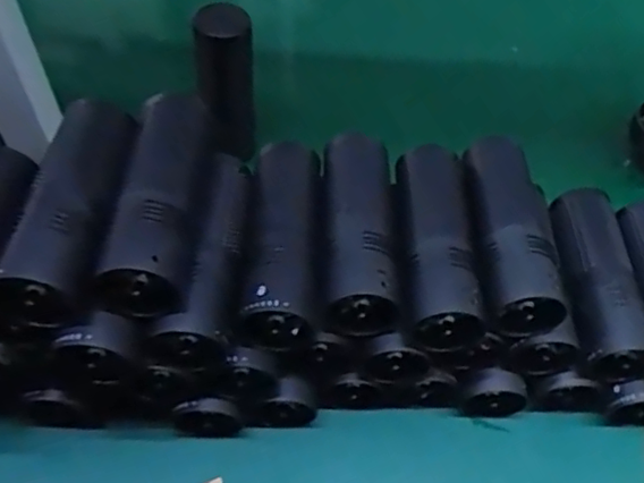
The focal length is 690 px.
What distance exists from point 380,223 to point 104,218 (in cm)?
18.9

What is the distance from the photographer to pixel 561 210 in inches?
23.64

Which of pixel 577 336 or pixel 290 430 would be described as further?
pixel 290 430

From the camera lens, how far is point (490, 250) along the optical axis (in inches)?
19.75

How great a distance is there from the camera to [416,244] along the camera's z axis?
0.496m

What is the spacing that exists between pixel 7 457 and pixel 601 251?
512mm

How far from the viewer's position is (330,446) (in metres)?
0.571

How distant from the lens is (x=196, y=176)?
19.85 inches

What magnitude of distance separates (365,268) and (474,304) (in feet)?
0.261

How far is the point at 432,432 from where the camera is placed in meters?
0.573

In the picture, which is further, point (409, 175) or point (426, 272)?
point (409, 175)

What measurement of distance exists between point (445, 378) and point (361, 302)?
11.4 cm

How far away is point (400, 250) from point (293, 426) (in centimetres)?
18.3

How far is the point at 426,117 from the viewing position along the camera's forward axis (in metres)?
0.940

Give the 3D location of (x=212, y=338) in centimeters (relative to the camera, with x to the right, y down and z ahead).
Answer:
(-7.3, 6.5, 46.9)

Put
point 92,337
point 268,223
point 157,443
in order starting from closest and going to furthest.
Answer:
point 92,337 < point 268,223 < point 157,443

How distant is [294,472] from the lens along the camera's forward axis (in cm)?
55.9

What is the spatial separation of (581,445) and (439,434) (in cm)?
11.5

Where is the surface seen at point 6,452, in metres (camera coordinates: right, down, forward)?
(-0.251, 0.168, 0.565)

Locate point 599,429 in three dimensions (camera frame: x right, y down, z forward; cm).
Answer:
(22.9, 15.5, 56.0)

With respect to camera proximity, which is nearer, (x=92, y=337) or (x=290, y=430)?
(x=92, y=337)

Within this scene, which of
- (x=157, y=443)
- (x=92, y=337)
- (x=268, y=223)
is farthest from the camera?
(x=157, y=443)

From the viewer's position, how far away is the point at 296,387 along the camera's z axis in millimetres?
541
